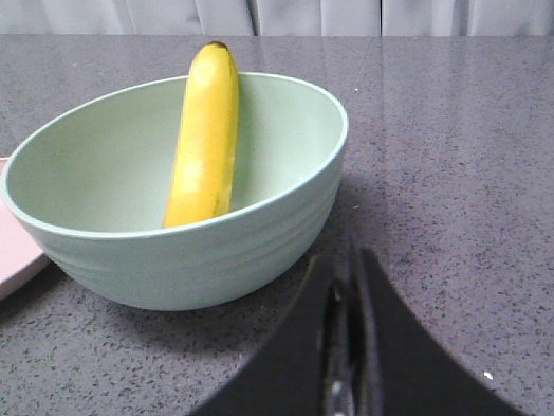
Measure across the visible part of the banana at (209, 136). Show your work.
Actual size ~ 4.0 cm
Edges: (179, 132), (236, 141)
Apparent size = sqrt((236 - 179)**2 + (141 - 132)**2) = 58 px
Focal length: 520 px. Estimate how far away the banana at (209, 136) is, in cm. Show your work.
Depth = focal length * actual size / apparent size = 520 * 4.0 / 58 = 35.9 cm
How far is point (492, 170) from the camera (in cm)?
44.5
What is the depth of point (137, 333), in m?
0.311
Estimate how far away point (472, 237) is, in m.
0.371
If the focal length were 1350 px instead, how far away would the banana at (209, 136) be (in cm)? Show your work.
Depth = focal length * actual size / apparent size = 1350 * 4.0 / 58 = 93.1 cm
